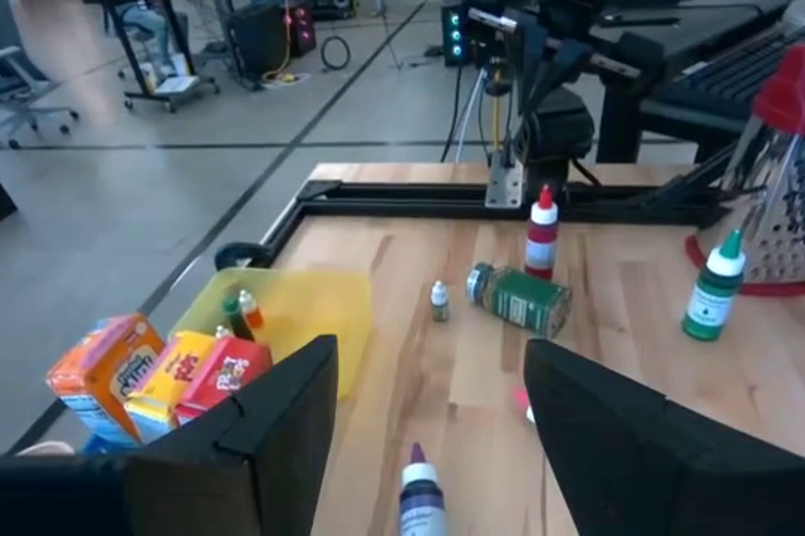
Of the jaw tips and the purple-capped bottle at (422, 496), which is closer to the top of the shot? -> The jaw tips are nearer the top of the shot than the purple-capped bottle at (422, 496).
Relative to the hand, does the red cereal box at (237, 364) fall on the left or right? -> Looks like left.
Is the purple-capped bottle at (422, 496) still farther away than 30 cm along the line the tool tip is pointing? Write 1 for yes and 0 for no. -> 0
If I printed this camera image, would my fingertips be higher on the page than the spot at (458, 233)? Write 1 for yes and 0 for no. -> 0.
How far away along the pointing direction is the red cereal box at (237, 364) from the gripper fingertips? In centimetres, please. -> I'd say 22 cm.
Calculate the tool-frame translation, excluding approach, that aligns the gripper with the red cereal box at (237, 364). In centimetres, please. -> Move the gripper 13 cm to the left and 14 cm down.
